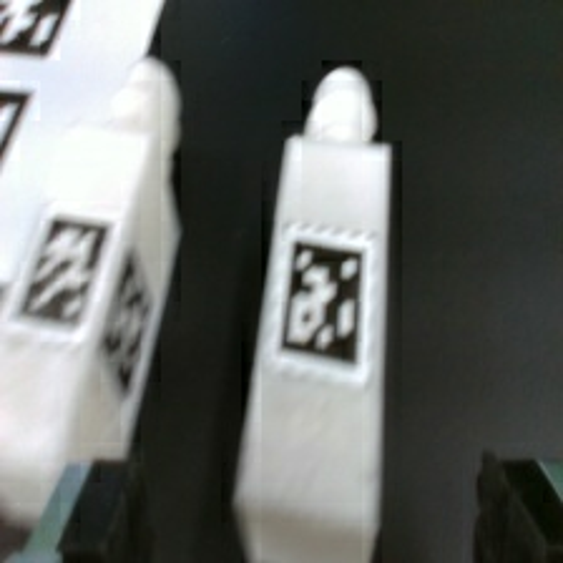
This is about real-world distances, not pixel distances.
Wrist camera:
direct distance pixel (446,302)–pixel (242,131)	88 millimeters
spatial distance pixel (194,235) to pixel (453,157)	101 millimeters
range to pixel (227,446)	123 millimeters
farther from camera (pixel (74,154) vs pixel (453,157))	pixel (453,157)
depth to pixel (446,302)	134 millimeters
distance from camera to pixel (265,101)	172 millimeters
pixel (242,131) depth estimate	166 millimeters
